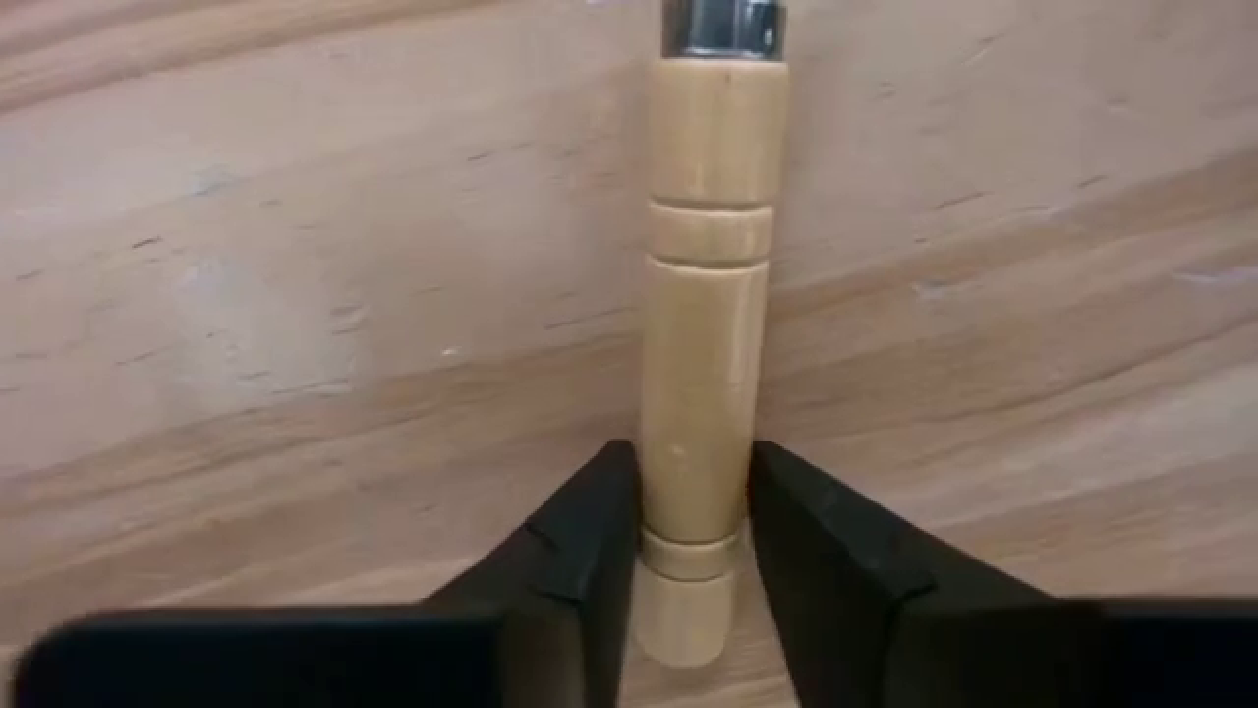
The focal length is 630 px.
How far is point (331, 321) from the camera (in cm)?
11.0
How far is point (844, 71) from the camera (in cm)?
9.7
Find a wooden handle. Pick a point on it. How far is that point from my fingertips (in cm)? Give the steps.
Where the fingertips would meet: at (700, 463), depth ≈ 10.9 cm
Wooden handle: at (718, 97), depth ≈ 7.9 cm
Ahead = object depth - fingertip depth = 7.9 - 10.9 = -3.0 cm
Right of the fingertips ≈ -0.1 cm
Down from the fingertips ≈ -5.1 cm
Distance = sqrt(ahead^2 + right^2 + down^2) = sqrt((-3.0)^2 + (-0.1)^2 + (-5.1)^2) = 5.9 cm
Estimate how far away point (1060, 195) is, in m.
0.102
